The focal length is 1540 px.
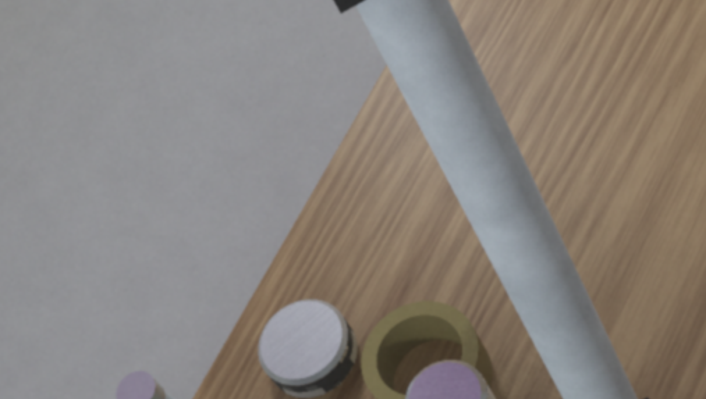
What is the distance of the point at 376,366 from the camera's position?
131.3 centimetres

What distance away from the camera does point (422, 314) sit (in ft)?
4.347

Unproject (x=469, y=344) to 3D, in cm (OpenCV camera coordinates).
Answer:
(9.8, 12.1, 129.5)

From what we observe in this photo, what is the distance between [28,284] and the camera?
2.450 m

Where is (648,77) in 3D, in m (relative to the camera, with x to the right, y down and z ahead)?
(0.275, -0.114, 1.438)

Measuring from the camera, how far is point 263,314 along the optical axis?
4.717ft

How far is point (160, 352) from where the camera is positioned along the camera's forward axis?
229.6 cm

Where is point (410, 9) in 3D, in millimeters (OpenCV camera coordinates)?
(31, -103, 829)

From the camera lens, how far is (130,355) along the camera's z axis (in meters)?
2.311

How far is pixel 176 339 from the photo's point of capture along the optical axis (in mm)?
2299

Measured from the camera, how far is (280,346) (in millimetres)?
1371

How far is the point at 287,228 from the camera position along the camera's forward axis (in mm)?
2340
